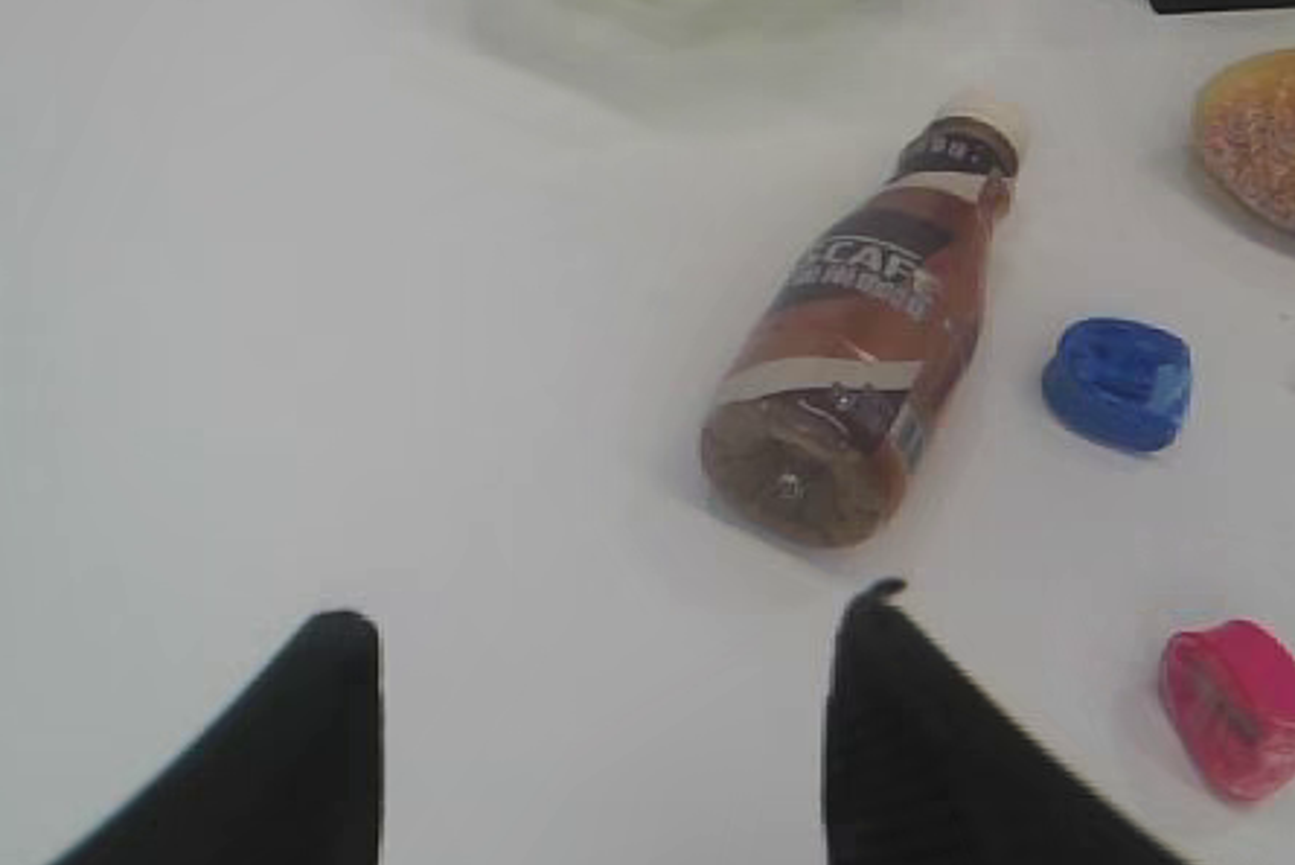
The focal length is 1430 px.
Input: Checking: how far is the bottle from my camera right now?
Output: 371 millimeters
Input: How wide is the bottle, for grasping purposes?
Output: 55 millimeters
